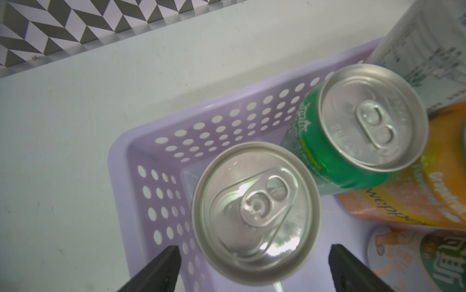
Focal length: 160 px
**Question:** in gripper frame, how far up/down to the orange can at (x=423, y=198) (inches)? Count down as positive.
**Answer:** -1

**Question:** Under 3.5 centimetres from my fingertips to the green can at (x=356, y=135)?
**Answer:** No

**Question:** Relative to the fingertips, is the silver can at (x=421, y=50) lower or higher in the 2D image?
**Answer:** Higher

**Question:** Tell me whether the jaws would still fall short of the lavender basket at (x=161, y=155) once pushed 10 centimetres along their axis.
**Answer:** No

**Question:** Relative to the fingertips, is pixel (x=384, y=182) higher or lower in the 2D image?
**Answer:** Higher

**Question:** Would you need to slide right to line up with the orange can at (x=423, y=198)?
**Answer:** Yes

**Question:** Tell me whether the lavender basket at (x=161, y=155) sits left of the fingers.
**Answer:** Yes

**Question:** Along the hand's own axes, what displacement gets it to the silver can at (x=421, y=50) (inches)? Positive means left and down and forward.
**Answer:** -3, -4, 1

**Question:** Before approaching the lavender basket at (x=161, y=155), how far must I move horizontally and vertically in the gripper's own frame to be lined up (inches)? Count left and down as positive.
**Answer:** 3, -1

